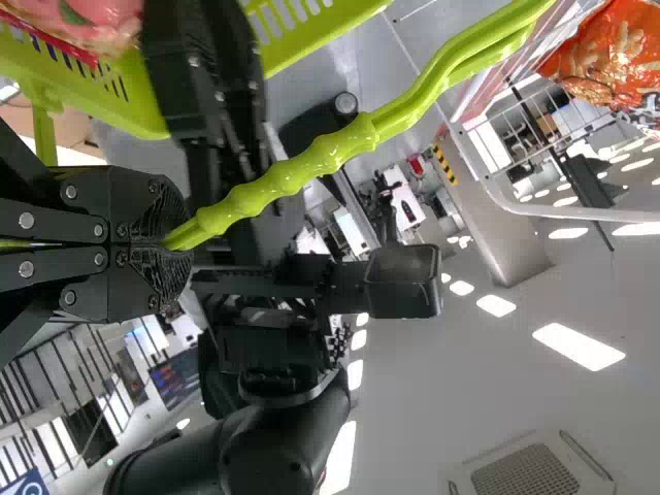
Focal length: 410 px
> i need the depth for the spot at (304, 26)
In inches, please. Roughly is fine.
13
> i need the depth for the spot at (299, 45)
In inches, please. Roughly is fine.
13
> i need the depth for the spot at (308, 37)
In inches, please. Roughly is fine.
13
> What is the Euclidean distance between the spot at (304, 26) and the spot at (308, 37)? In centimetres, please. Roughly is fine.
1
